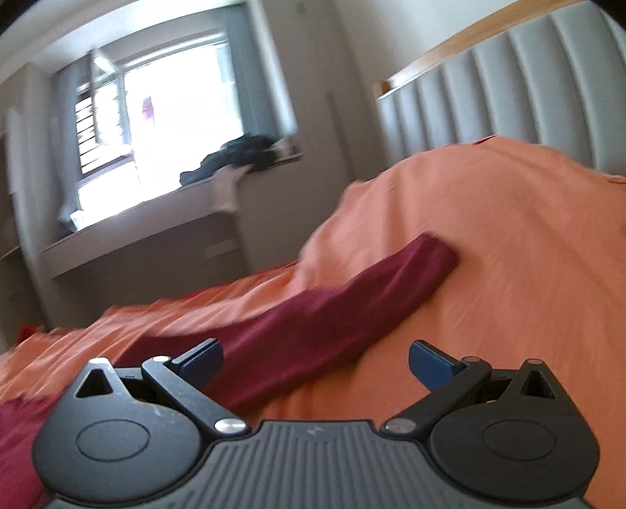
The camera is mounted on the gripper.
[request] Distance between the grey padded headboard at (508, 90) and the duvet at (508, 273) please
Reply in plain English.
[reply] That's roughly 0.72 meters.
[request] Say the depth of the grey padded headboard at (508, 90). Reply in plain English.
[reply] The camera is 0.54 meters from the grey padded headboard at (508, 90).
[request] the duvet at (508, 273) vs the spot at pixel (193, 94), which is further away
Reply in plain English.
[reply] The spot at pixel (193, 94) is farther.
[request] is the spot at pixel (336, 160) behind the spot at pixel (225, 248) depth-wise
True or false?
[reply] false
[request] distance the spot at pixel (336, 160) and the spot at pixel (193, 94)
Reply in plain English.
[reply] The distance is about 1.65 meters.
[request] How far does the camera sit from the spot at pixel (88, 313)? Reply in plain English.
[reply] That's 1.65 meters.
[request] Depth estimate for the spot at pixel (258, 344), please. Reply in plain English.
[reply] 0.23 meters or so.
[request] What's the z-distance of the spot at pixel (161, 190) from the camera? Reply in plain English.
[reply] The spot at pixel (161, 190) sits about 2.12 meters away.
